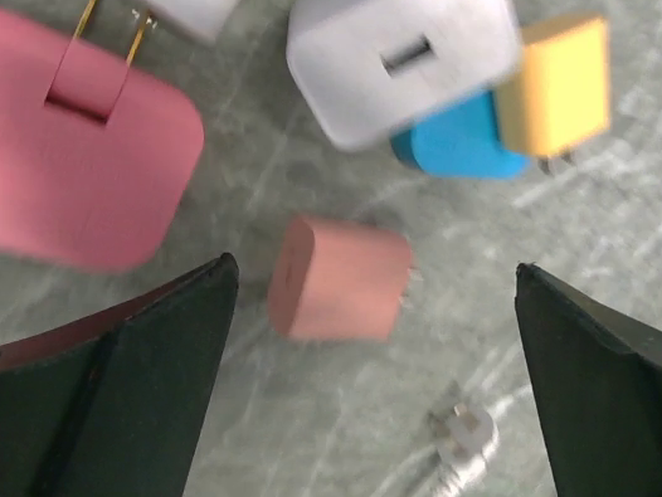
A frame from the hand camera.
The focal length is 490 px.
**Question:** After rotating the image 360 degrees, is the white adapter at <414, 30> on the left or right of the yellow block at <554, 102>?
**Answer:** left

**Question:** Compared with the right side of the image, does the left side show less or more of the yellow block at <554, 102>?
**Answer:** less

